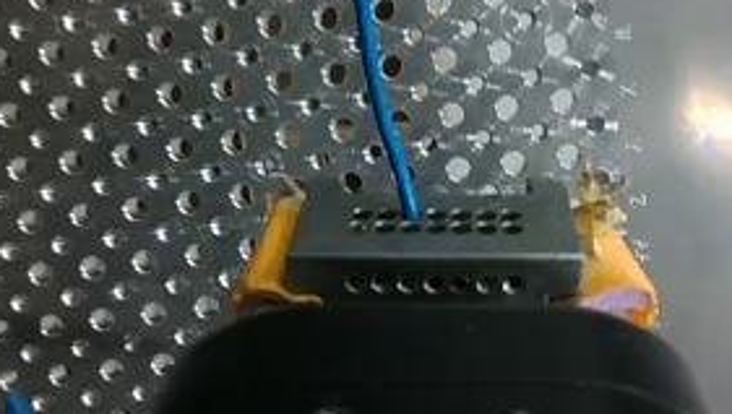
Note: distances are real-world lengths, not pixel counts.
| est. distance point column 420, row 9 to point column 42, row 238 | 16 centimetres |
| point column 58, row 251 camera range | 30 centimetres |
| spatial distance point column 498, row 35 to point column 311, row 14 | 7 centimetres |
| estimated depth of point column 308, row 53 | 28 centimetres |
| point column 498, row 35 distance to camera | 27 centimetres |
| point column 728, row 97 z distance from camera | 26 centimetres |
